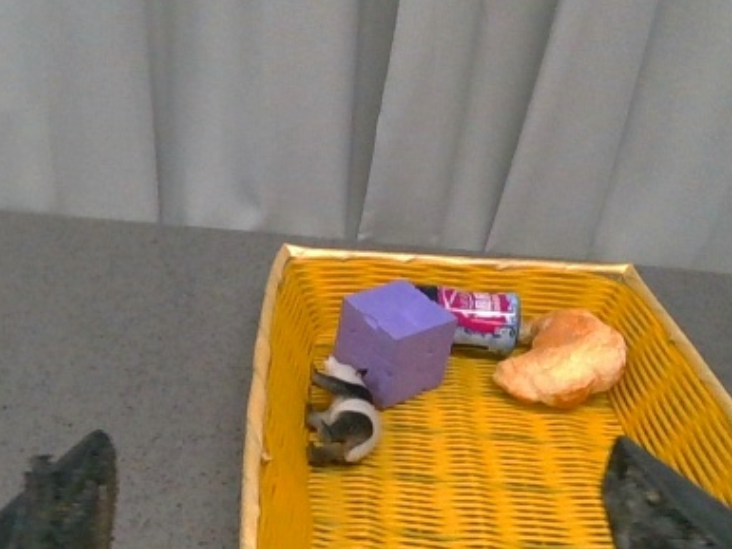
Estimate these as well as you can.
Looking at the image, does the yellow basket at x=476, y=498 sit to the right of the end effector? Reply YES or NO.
YES
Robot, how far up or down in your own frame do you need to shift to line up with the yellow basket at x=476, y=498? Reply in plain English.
On the wrist cam picture, the yellow basket at x=476, y=498 is away from where the fingers aim, vertically, by 0.256 metres down.
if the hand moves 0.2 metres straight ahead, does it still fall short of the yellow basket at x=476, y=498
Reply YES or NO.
YES
